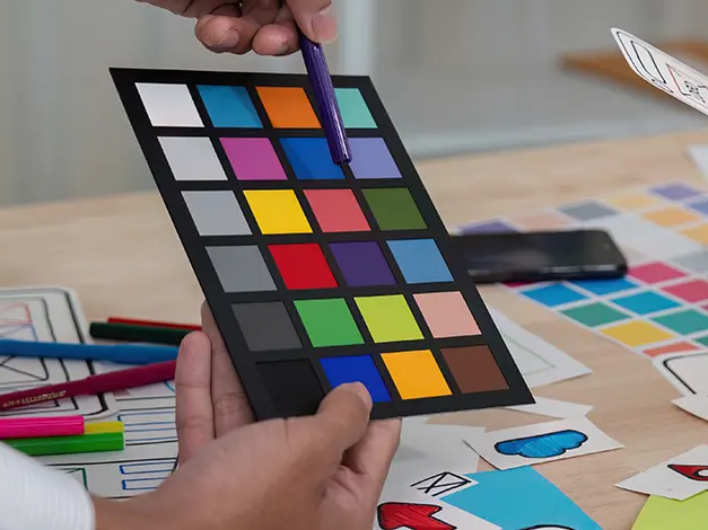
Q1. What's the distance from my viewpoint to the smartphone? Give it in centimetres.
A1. 140.4 cm.

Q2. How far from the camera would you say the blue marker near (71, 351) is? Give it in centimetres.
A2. 123.6 cm.

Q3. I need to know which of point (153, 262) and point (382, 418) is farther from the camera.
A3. Point (153, 262).

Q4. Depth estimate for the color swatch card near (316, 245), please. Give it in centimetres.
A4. 112.0 cm.

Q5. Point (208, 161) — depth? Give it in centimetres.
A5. 113.1 cm.

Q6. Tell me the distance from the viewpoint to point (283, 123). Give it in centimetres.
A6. 117.5 cm.

